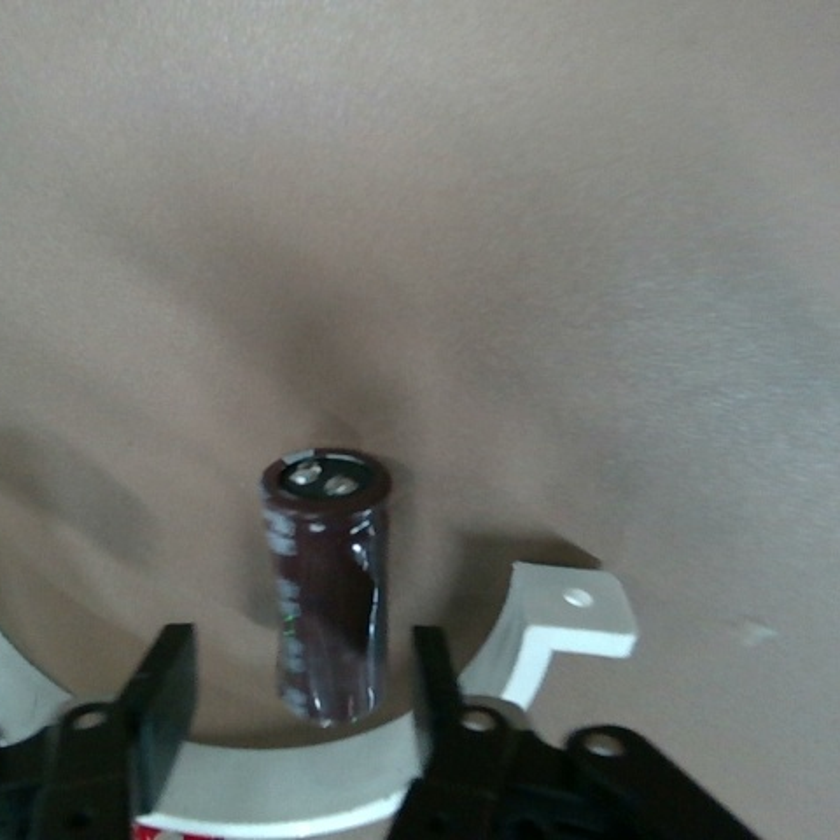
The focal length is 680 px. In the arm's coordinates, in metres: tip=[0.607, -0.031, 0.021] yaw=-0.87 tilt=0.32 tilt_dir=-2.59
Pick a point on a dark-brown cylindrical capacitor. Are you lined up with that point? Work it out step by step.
Dark-brown cylindrical capacitor: at (324, 497)
Where the gripper would land: (300, 683)
Gap right in the picture ≈ 0.007 m
Gap up in the picture ≈ 0.050 m
Picture right, in the arm's axes = (cos(yaw), sin(yaw)) = (cos(-0.87), sin(-0.87)) = (0.645, -0.764)
Picture up, in the arm's axes = (-sin(yaw), cos(yaw)) = (0.764, 0.645)
Move = gap right · picture right + gap up · picture up = 0.007 · (0.645, -0.764) + 0.050 · (0.764, 0.645) = (0.043, 0.027) m
Goal = tip + move = (0.607, -0.031) + (0.043, 0.027) = (0.650, -0.004) m
Distance to move = √(0.043² + 0.027²) = 0.051 m
Lined up (within 0.02 m)? 0.051 ≥ 0.02, so no
